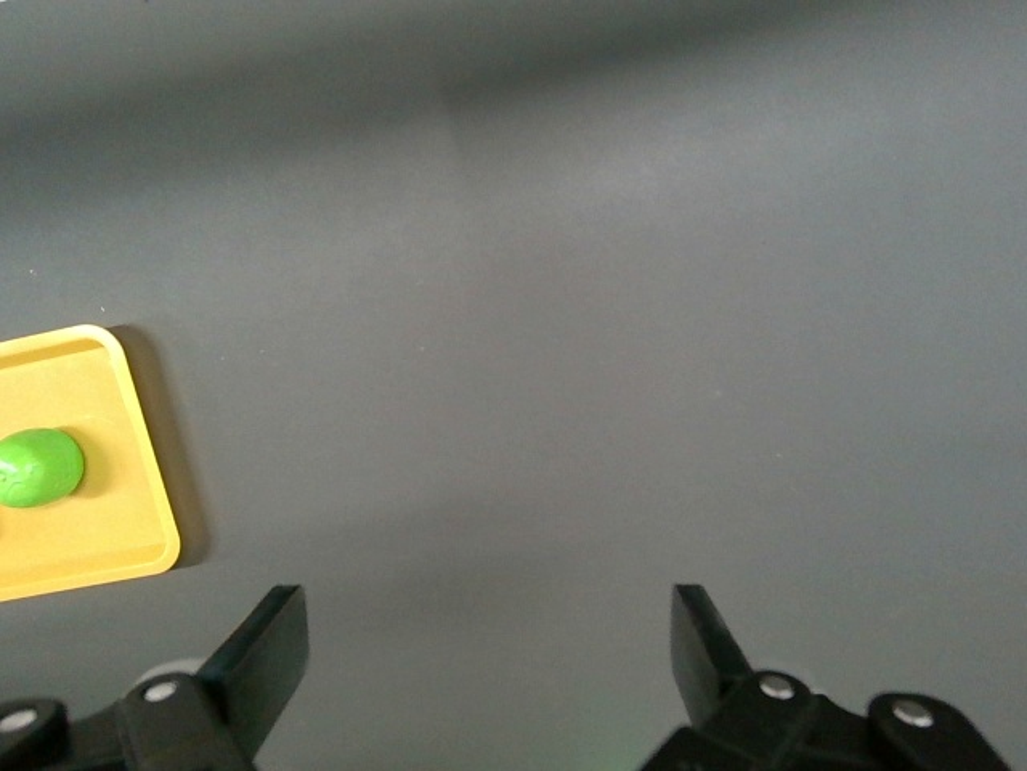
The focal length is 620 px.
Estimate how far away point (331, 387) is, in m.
0.62
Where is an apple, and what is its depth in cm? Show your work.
Pixel: (40, 466)
Endpoints: (42, 429), (42, 505)
Size in pixels = 505 - 429 = 76 px
True size ~ 7.4 cm
Depth = focal length * true size / size in pixels = 620 * 7.4 / 76 = 60.4 cm
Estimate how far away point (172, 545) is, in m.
0.63
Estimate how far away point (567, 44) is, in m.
0.55
